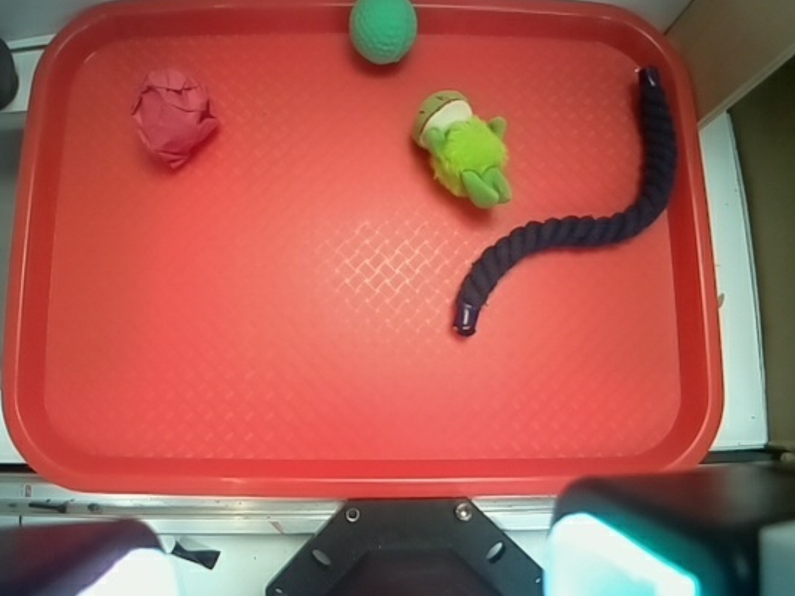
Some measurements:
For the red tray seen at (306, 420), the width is 26 centimetres.
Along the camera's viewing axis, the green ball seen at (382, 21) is 28 centimetres out.
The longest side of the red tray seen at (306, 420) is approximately 42 centimetres.
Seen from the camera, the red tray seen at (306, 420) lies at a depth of 29 centimetres.
